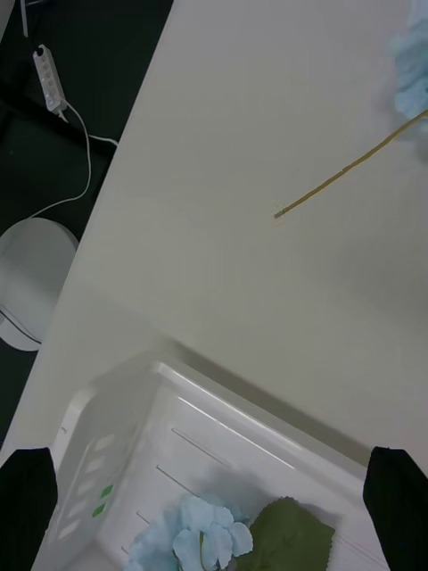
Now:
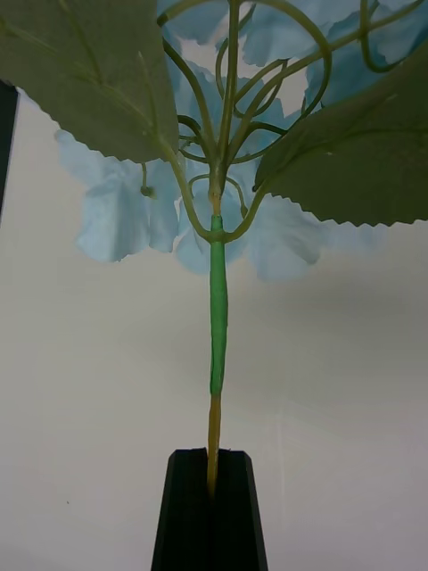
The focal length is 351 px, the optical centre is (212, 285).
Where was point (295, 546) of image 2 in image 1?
[318, 337]
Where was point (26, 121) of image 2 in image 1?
out of view
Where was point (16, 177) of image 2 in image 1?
[178, 16]
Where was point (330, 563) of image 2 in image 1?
[342, 355]
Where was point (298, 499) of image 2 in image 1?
[333, 302]
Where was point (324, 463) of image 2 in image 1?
[363, 279]
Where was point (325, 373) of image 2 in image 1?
[388, 208]
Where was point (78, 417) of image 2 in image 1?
[176, 210]
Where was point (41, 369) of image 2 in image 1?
[157, 170]
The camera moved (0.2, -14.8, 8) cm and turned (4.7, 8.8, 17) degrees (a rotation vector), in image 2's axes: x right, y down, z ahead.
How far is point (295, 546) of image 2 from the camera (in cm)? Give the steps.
In image 1: (318, 337)
Lens distortion: too large to triangulate
Depth: about 26.6 cm
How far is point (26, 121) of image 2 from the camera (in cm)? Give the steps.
In image 1: out of view, so can't triangulate
Depth: about 34.1 cm
